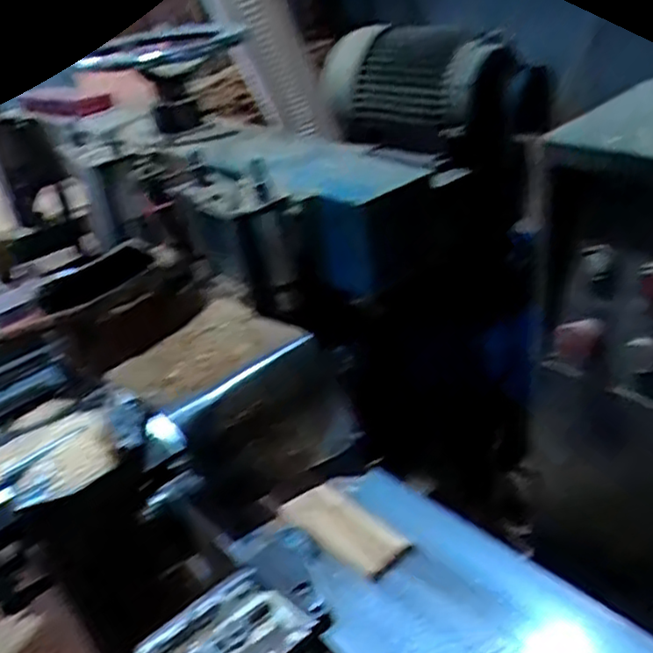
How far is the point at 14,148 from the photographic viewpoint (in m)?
1.51

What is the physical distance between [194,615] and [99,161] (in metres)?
0.76

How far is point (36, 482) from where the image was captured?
3.174 feet

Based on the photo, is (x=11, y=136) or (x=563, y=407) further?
(x=11, y=136)

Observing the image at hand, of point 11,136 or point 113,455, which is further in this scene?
point 11,136

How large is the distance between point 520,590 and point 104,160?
897 mm

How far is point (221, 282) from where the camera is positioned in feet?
3.19

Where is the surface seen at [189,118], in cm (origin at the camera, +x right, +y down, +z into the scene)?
(-25.3, -38.4, 127.7)

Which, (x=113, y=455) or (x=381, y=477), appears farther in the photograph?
(x=113, y=455)

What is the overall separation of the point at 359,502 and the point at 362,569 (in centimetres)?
9.2

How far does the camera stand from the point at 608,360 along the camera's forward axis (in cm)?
62.3

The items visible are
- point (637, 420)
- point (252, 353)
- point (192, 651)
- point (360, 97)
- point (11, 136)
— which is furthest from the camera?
point (11, 136)

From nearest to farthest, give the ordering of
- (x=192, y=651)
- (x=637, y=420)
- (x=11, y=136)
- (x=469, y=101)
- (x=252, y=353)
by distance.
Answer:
(x=637, y=420)
(x=192, y=651)
(x=252, y=353)
(x=469, y=101)
(x=11, y=136)

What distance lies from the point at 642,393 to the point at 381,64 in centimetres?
63.6

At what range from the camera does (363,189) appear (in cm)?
91.6

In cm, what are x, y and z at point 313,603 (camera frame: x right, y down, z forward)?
(-1.4, 29.5, 73.7)

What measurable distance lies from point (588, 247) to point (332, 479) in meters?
0.44

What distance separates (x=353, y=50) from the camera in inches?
41.74

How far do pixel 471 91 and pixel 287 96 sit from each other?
1.847 feet

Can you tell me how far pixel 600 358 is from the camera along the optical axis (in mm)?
628

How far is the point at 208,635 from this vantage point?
74.4cm

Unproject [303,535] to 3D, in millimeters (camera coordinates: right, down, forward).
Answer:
(-27, 246, 814)

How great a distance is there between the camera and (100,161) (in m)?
1.15
